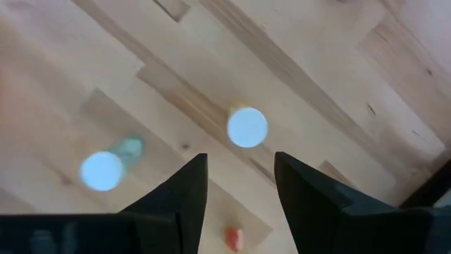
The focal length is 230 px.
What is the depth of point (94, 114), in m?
0.21
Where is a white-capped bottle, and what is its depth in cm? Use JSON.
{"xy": [247, 127], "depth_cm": 15.1}
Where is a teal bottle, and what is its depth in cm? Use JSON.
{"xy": [103, 171], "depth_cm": 15.6}
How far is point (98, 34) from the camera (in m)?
0.20
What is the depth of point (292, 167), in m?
0.09
